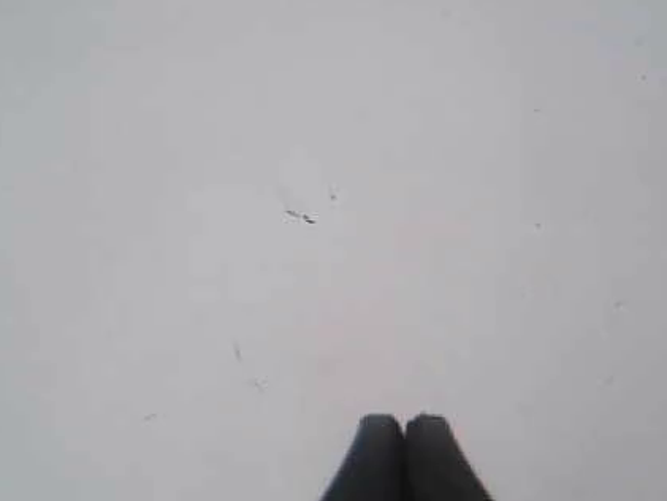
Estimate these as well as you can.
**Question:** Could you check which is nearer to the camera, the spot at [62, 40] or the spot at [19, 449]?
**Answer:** spot at [19, 449]

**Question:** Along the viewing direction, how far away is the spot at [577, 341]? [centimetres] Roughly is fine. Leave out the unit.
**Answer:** 26

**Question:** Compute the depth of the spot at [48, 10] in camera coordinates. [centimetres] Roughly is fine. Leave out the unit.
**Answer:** 46

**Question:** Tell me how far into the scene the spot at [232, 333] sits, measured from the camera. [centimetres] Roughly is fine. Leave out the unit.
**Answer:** 29

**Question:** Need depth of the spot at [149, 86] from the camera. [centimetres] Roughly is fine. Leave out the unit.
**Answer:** 40

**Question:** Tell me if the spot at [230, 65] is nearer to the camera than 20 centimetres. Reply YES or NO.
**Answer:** NO

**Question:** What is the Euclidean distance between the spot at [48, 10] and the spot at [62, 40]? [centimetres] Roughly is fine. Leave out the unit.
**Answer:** 4

